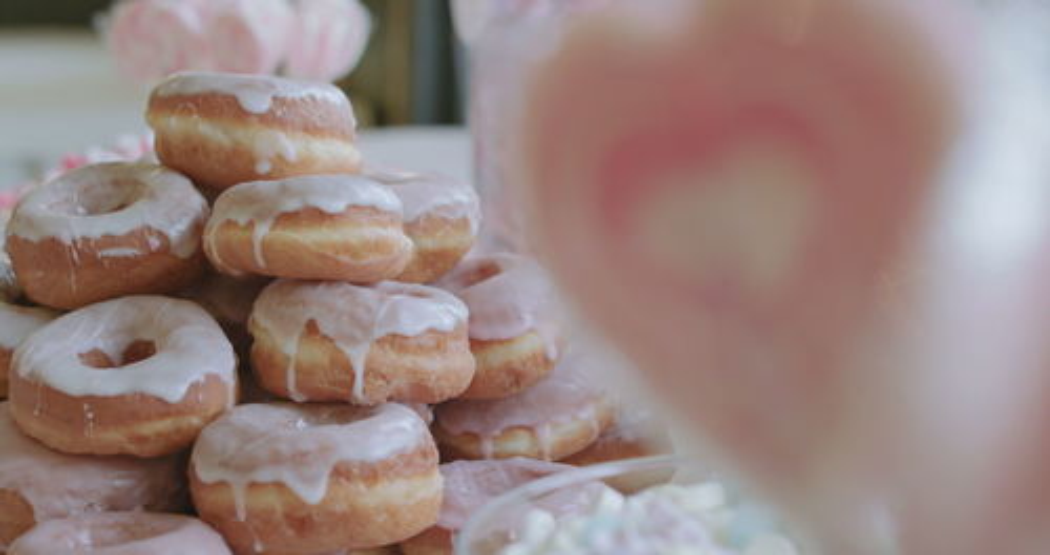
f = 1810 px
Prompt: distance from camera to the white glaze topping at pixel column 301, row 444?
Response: 67.0 cm

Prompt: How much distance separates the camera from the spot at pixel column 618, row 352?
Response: 39.4 cm

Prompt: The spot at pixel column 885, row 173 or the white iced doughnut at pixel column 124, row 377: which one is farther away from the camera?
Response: the white iced doughnut at pixel column 124, row 377

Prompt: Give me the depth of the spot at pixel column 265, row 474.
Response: 66.5 cm

